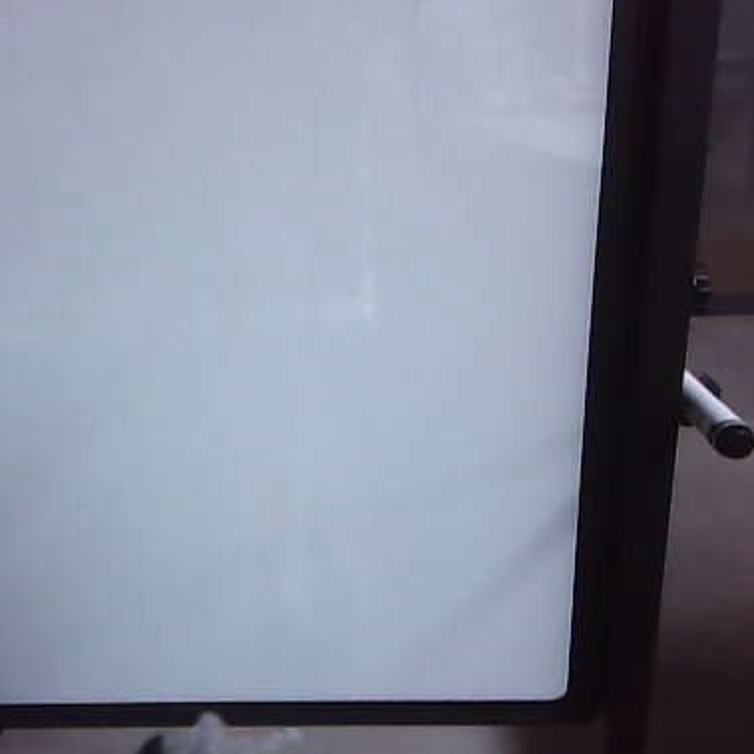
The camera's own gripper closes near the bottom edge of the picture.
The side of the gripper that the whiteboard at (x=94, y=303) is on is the left.
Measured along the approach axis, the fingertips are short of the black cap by 0.25 m.
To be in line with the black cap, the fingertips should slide 0.20 m right.
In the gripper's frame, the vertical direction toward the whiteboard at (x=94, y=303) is down.
